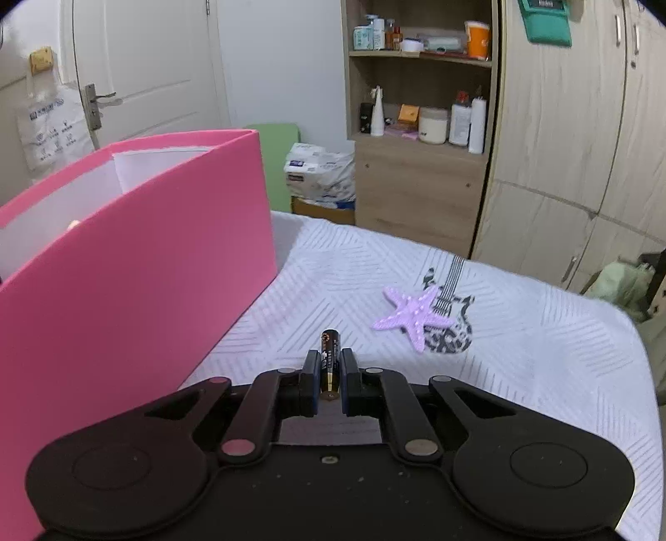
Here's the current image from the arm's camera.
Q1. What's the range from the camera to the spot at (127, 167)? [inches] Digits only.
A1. 9.7

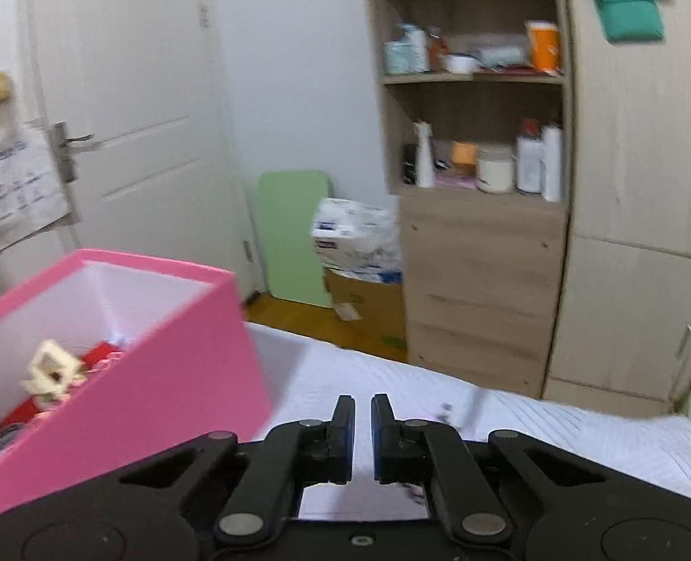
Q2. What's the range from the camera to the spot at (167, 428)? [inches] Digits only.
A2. 7.4

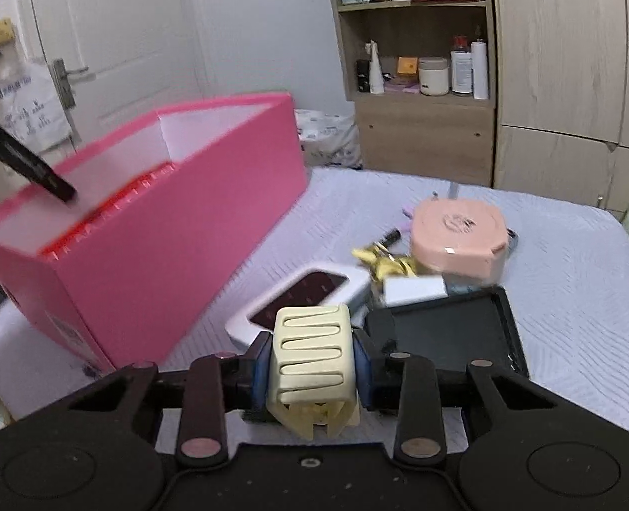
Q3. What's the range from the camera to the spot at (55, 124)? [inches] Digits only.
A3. 42.7

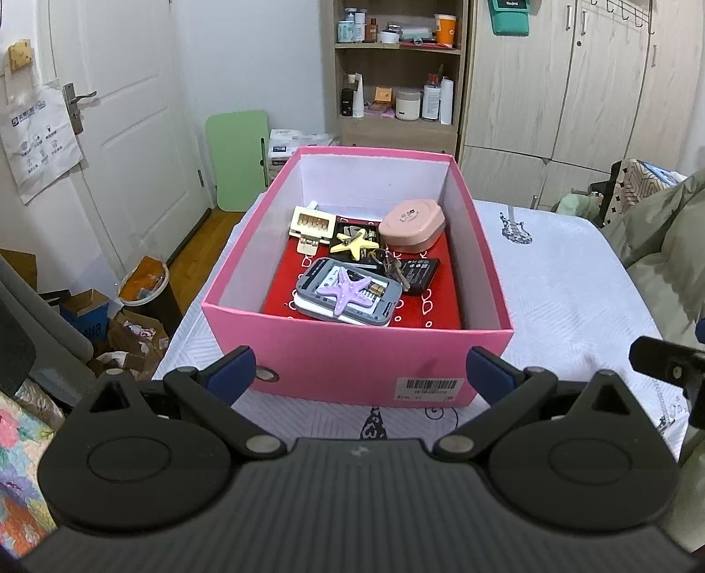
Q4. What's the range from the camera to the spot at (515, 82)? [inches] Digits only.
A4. 38.1

